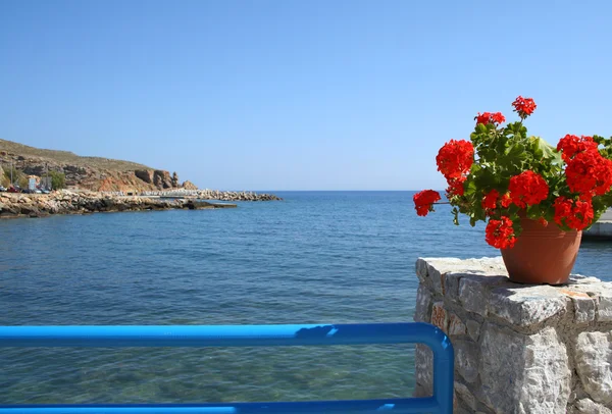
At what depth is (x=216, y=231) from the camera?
1599 inches

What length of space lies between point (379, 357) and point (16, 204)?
173ft

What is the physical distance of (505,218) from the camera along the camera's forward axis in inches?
89.5

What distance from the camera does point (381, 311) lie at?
1188 centimetres

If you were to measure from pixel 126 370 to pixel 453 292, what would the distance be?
20.8 feet

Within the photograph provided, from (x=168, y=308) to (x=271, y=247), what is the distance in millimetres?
17044

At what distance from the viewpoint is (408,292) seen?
14.5m

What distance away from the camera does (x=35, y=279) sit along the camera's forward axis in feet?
57.2

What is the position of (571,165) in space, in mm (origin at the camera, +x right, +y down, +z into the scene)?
(1144, -178, 2160)

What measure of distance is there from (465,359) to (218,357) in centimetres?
635

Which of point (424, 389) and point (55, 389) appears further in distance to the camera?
point (55, 389)

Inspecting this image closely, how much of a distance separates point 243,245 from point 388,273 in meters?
13.8

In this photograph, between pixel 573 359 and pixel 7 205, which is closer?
pixel 573 359

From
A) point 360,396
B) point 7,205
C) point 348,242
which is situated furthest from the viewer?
point 7,205

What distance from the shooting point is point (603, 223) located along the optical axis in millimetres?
30312

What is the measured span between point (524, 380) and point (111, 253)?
25968 mm

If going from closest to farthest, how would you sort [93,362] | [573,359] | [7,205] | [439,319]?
[573,359] → [439,319] → [93,362] → [7,205]

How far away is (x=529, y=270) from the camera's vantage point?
2416mm

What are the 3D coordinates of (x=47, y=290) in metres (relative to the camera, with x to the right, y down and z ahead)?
(-7.96, 2.56, 15.45)

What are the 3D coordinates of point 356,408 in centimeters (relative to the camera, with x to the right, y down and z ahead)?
(20, 81, 202)

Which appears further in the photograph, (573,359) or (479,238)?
(479,238)

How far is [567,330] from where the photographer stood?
221 cm

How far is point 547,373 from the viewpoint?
7.05 ft
